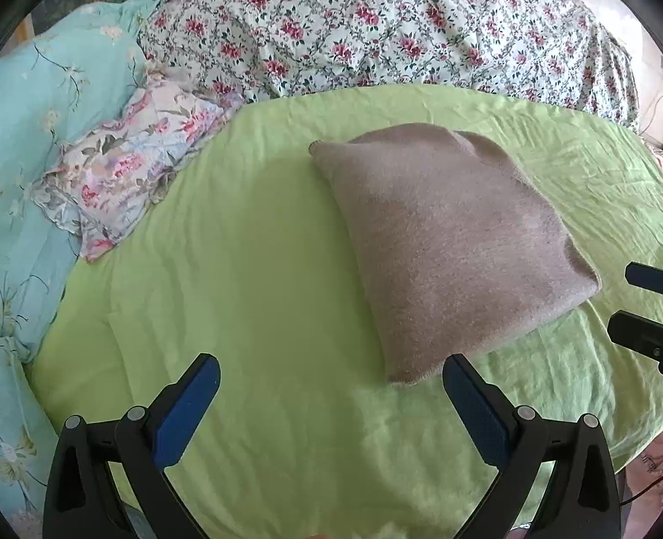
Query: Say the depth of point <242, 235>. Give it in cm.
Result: 31.0 cm
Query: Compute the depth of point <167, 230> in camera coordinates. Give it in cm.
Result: 34.4 cm
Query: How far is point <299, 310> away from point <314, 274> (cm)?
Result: 4.0 cm
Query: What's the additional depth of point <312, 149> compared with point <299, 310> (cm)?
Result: 10.8 cm
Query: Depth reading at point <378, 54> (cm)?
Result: 42.4 cm
